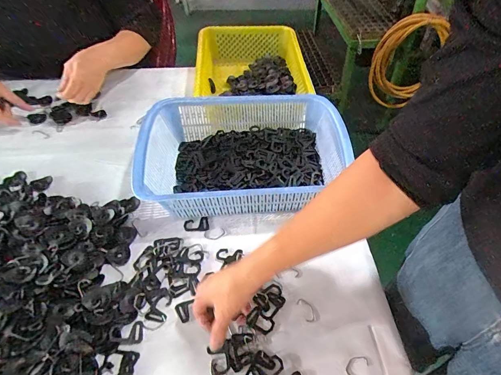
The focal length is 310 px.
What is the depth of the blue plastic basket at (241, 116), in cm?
58.4
